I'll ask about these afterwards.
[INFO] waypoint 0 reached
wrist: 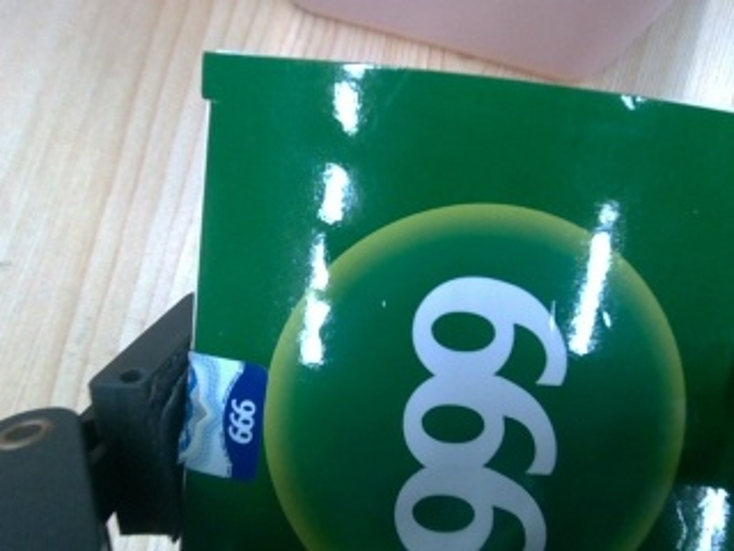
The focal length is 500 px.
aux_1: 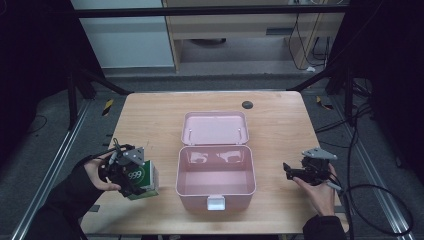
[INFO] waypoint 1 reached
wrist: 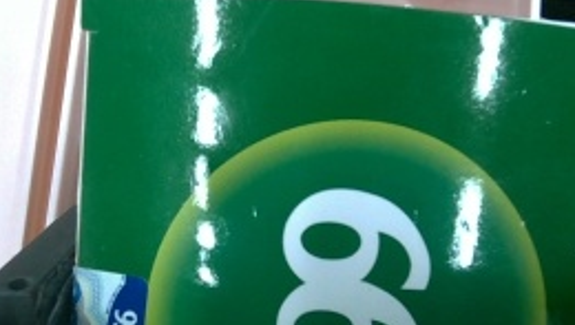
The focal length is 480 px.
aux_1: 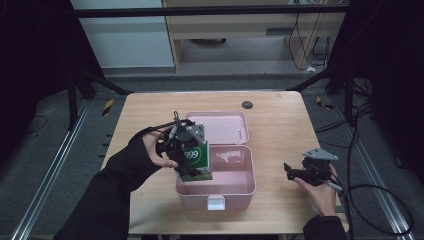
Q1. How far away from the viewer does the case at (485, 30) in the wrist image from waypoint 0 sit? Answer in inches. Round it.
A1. Looks like 7 inches.

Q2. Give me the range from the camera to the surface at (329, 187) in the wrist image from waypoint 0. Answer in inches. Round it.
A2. Estimated at 3 inches.

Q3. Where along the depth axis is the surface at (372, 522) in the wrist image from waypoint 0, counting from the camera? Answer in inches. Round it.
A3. The camera is 3 inches from the surface at (372, 522) in the wrist image from waypoint 0.

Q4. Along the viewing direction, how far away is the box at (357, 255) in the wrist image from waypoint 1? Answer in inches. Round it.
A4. 3 inches from the camera.

